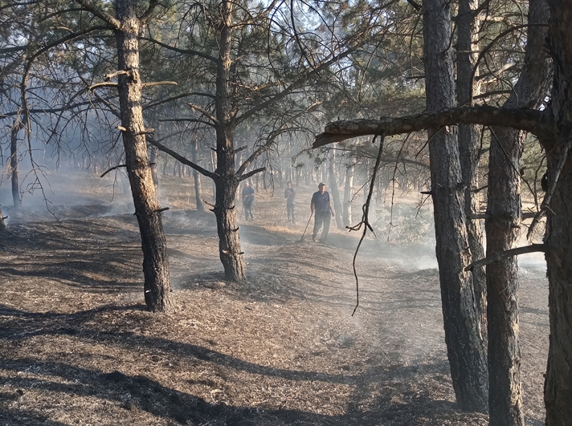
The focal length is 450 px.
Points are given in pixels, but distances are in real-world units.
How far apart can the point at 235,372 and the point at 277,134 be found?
4126mm

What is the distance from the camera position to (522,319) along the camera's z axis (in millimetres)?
8234

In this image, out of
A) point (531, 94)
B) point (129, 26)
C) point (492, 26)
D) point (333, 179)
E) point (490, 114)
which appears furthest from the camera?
point (333, 179)

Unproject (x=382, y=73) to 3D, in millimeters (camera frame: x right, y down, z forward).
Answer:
(1735, -2516, 8188)

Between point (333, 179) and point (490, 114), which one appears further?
point (333, 179)

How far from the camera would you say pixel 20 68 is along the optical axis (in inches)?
391

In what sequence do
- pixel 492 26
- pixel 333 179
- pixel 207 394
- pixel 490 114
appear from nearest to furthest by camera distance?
pixel 490 114 → pixel 207 394 → pixel 492 26 → pixel 333 179

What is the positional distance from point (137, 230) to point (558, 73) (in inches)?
591

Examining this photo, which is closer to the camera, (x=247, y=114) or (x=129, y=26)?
(x=129, y=26)

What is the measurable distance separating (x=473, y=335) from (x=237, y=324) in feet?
10.8

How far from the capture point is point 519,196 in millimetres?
3807

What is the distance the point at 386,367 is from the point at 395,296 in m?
4.14

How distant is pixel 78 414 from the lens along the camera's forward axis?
138 inches

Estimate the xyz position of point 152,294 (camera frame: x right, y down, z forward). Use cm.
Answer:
(-177, 108, 601)

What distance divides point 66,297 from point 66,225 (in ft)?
27.2

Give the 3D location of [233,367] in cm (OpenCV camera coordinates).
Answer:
(-60, 177, 518)

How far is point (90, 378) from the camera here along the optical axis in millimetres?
4094

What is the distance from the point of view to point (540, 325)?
798 centimetres

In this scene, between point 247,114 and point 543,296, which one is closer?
point 247,114

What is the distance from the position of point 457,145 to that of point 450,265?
1185 millimetres

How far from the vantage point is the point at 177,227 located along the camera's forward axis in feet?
57.9

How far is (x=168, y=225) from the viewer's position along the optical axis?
1811cm

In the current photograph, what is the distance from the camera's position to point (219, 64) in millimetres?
7879
